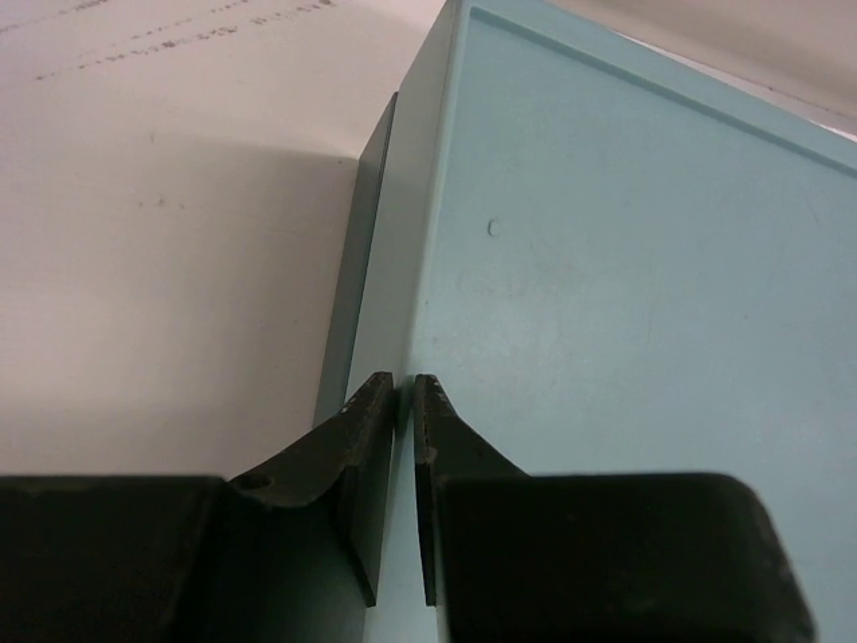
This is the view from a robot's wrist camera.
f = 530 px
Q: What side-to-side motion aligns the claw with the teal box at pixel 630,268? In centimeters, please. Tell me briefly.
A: Looks like 7.5 centimeters to the right.
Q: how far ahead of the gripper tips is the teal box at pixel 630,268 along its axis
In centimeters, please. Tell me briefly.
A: Something like 4.9 centimeters.
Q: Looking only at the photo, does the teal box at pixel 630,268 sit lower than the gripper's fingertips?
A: No.
